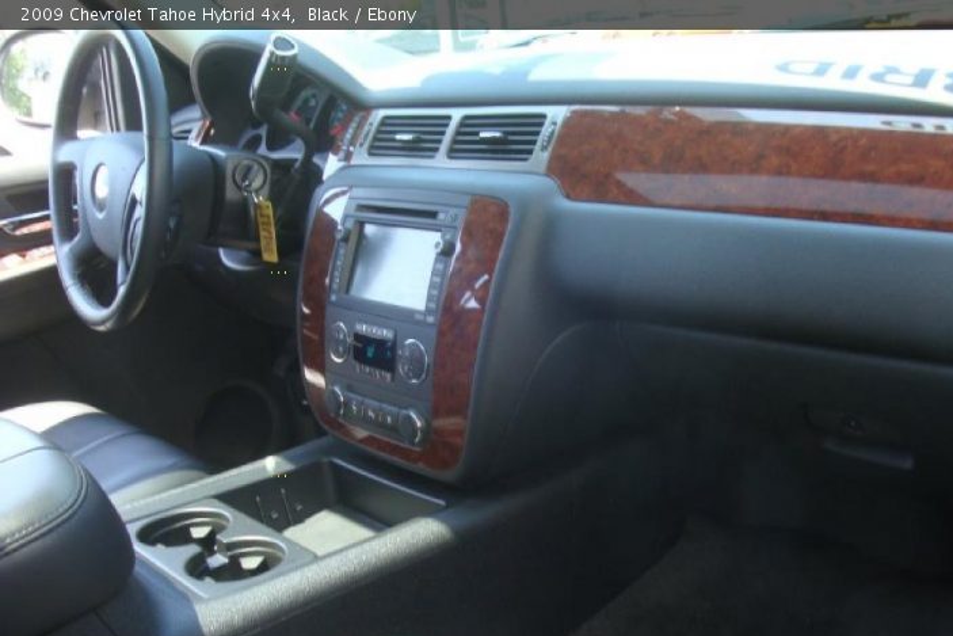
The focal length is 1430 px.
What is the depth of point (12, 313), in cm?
202.1
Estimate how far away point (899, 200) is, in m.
1.293
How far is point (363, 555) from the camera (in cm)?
143.3
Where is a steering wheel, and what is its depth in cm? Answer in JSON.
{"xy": [111, 187], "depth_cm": 168.2}
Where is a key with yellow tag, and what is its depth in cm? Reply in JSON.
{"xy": [266, 229], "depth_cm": 176.7}
